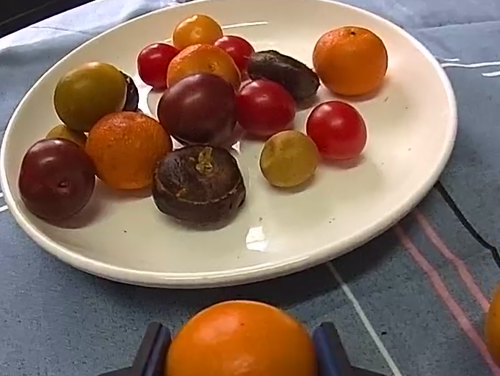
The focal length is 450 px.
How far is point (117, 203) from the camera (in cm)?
22.7
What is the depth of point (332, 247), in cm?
16.0
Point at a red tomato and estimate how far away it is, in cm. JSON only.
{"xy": [338, 130], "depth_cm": 21.1}
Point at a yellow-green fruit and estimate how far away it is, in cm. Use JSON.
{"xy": [92, 90], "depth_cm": 21.9}
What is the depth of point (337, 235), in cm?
19.0
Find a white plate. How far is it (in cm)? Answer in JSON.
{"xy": [280, 233], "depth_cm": 20.2}
